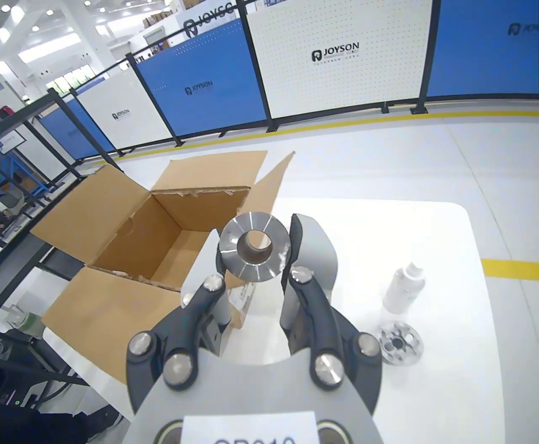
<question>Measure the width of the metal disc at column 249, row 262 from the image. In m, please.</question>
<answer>Approx. 0.04 m</answer>
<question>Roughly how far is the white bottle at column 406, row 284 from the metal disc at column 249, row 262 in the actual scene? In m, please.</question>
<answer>Approx. 0.27 m</answer>
